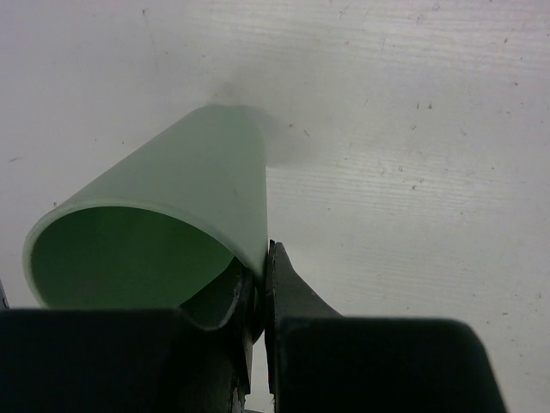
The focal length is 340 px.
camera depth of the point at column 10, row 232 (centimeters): 31.3
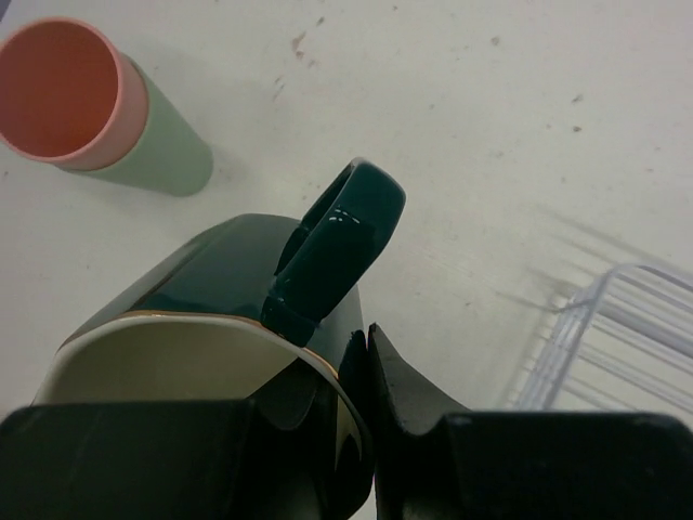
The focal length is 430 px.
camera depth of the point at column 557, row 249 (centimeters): 36.9
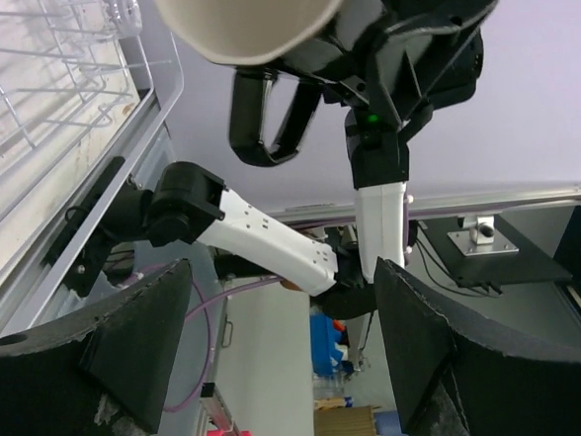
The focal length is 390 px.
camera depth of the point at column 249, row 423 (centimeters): 243.7
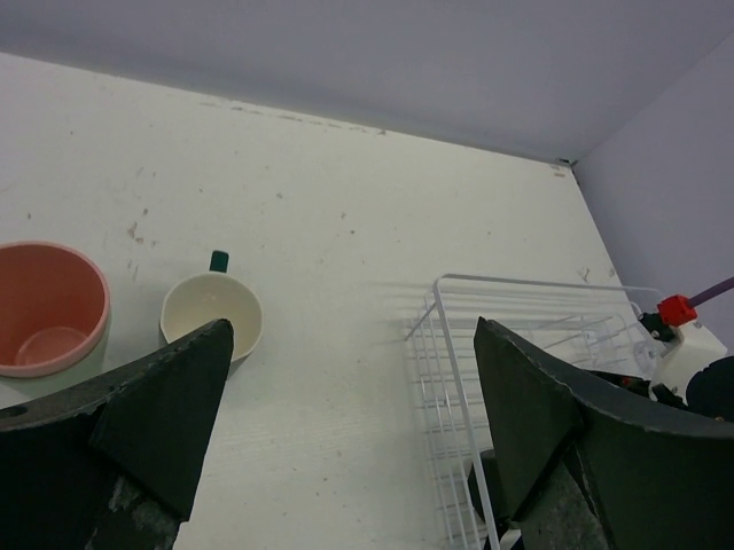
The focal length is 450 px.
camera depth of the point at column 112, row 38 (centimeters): 55.8
